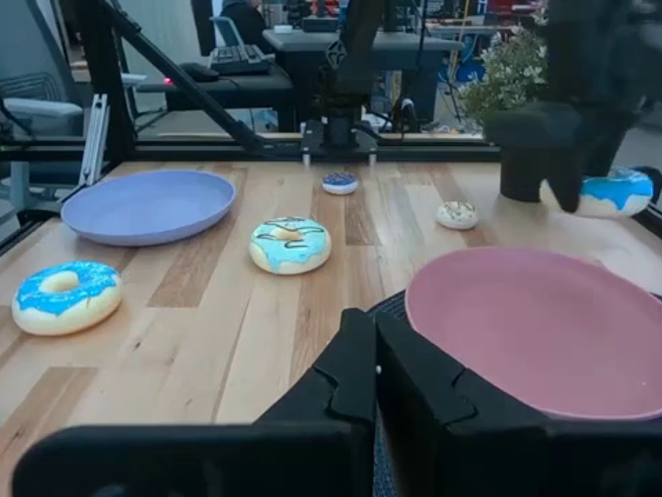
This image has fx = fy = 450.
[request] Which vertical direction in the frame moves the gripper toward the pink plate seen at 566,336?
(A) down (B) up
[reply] (A) down
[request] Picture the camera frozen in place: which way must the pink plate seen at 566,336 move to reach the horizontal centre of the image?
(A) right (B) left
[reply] (B) left
